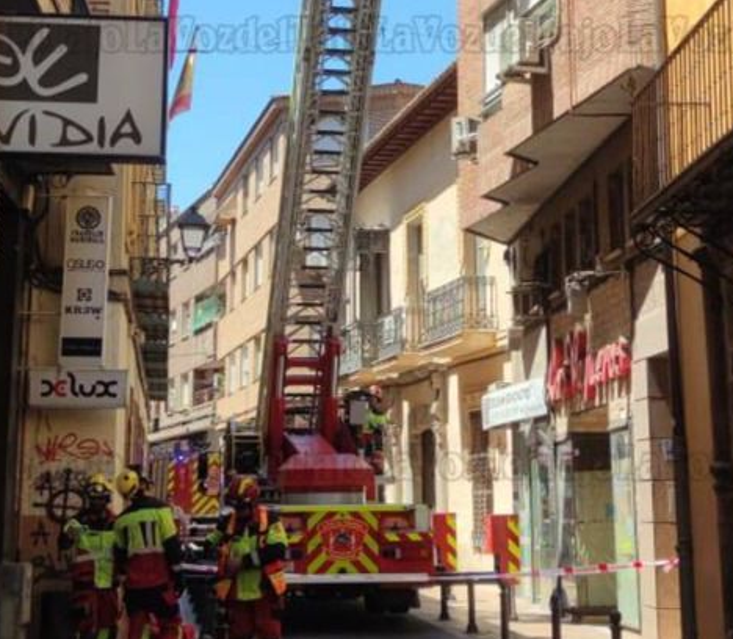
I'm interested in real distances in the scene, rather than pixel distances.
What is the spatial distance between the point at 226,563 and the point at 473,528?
49.0 ft

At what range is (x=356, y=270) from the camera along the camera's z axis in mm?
31552

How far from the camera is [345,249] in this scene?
18210 mm

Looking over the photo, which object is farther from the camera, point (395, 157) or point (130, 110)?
point (395, 157)

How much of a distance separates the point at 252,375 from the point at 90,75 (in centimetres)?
3653

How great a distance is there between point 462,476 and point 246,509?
15.4m

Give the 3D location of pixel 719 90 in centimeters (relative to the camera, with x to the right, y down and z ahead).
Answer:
(279, -181, 1012)

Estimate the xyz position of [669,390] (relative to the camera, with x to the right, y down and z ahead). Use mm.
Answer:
(3084, 725, 13060)

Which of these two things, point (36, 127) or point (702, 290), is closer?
point (36, 127)

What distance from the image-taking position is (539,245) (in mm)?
18581

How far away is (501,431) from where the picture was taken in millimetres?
22386

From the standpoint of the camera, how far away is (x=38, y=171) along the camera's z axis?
11.7m

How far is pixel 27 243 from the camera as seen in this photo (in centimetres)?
1184

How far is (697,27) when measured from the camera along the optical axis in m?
10.1

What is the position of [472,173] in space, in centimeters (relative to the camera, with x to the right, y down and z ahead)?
(166, -230, 2015)

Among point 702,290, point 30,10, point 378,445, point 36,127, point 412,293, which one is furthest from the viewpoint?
point 412,293

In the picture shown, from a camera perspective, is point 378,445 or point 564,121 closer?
point 564,121

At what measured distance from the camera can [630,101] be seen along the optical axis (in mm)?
13531

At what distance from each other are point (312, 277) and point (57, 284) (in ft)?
22.8

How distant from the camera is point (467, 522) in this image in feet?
80.8

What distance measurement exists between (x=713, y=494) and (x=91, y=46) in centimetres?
676

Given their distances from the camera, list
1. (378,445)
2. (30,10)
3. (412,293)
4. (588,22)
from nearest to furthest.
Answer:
(30,10) → (588,22) → (378,445) → (412,293)

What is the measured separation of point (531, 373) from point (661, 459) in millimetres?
5637
